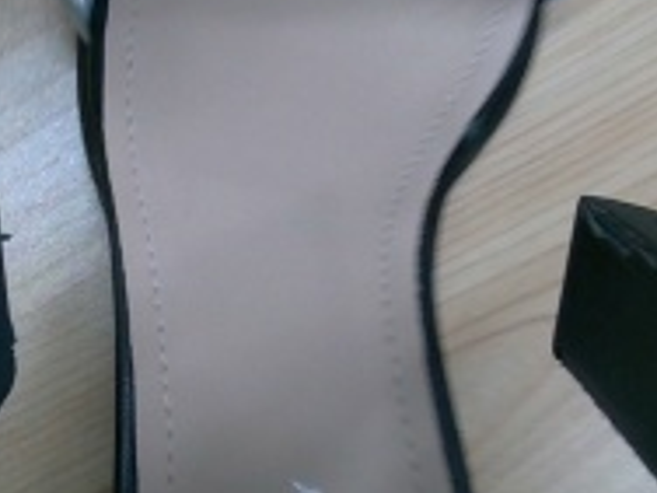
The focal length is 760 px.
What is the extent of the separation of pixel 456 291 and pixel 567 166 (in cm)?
3.5

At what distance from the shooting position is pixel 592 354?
104 mm

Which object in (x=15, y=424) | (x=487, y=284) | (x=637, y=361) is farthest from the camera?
(x=487, y=284)

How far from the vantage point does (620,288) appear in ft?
0.32

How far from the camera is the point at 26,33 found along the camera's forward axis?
13.5 cm

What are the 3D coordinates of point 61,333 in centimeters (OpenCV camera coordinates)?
(-4.8, 1.6, 13.2)

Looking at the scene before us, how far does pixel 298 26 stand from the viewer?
137 millimetres

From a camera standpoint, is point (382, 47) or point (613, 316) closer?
point (613, 316)

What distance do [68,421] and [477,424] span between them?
77mm

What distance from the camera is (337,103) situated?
136 millimetres

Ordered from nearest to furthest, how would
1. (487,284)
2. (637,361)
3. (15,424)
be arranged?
(637,361)
(15,424)
(487,284)

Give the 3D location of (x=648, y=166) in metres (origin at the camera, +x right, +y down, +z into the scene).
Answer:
(0.064, -0.016, 0.163)

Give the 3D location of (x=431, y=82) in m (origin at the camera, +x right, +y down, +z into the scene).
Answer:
(0.018, -0.030, 0.142)

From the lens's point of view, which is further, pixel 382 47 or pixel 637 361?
pixel 382 47

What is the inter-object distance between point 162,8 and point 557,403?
0.346ft

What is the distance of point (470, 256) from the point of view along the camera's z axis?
0.499 ft

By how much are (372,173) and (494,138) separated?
34mm

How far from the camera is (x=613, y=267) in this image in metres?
0.10

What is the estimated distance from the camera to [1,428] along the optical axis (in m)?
0.13

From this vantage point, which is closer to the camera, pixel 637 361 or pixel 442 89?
pixel 637 361

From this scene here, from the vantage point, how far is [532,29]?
0.504ft

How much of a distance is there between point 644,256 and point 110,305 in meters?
0.09

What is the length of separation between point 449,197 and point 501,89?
0.074 ft
